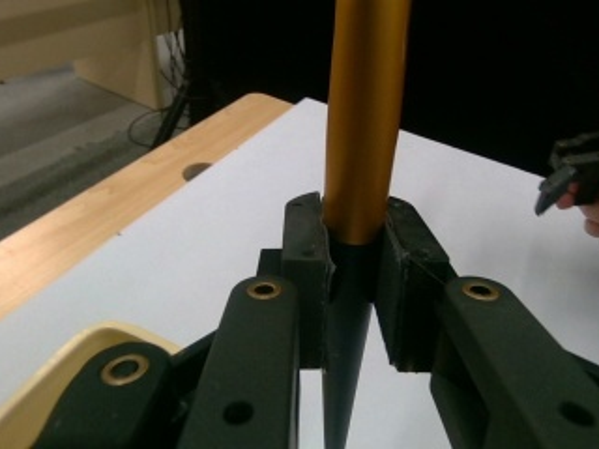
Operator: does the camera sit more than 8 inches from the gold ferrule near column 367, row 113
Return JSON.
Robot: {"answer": false}
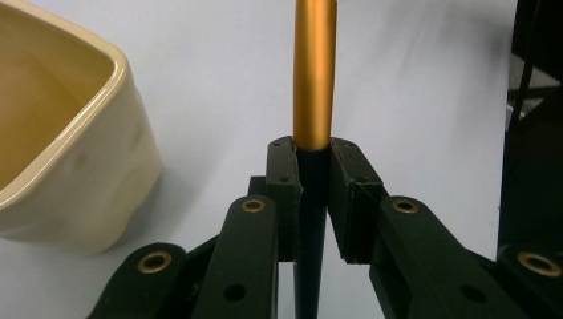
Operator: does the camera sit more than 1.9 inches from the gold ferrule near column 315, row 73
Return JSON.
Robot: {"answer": true}
